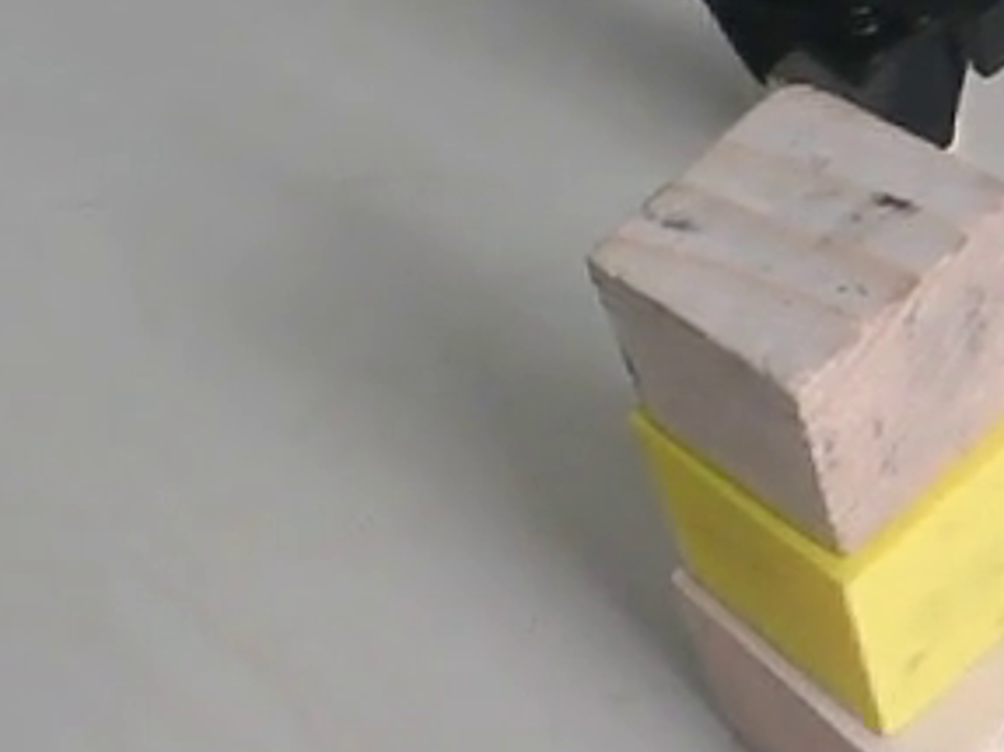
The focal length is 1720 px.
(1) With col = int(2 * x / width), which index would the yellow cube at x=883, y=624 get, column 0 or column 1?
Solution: column 1
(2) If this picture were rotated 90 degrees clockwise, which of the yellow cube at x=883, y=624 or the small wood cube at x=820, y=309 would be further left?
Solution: the yellow cube
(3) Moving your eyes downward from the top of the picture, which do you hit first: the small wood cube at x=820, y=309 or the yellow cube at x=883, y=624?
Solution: the small wood cube
